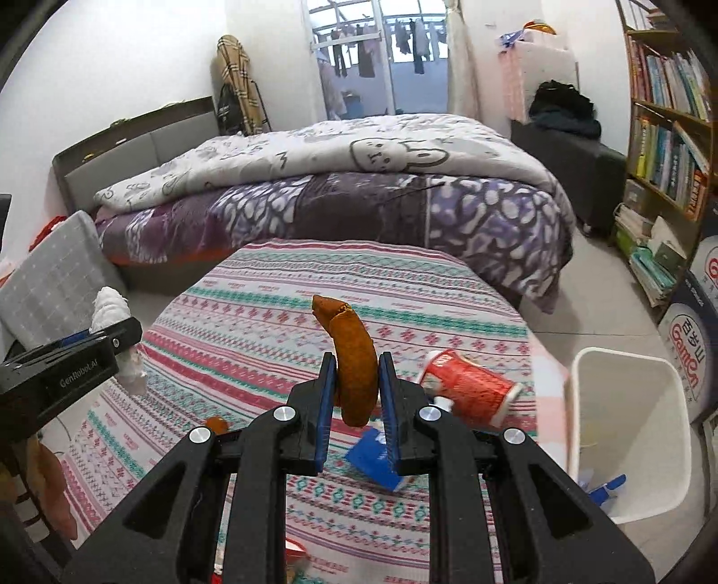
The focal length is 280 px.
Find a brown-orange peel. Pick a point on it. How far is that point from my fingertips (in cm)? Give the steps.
Where the fingertips would meet: pixel (361, 370), depth ≈ 12.9 cm
Brown-orange peel: pixel (352, 354), depth ≈ 10.8 cm
Ahead = object depth − fingertip depth = 10.8 − 12.9 = -2.1 cm
Right of the fingertips ≈ -0.4 cm
Down from the fingertips ≈ -1.3 cm
Total distance = √(ahead² + right² + down²) = √((-2.1)² + (-0.4)² + (-1.3)²) = 2.5 cm
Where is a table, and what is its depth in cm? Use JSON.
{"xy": [269, 324], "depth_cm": 37.5}
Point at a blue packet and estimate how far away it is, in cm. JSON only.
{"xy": [373, 457], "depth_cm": 20.8}
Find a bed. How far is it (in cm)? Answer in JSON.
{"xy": [337, 189], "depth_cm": 52.8}
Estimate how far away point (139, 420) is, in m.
0.256
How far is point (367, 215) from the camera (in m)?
0.508
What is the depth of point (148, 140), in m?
1.273
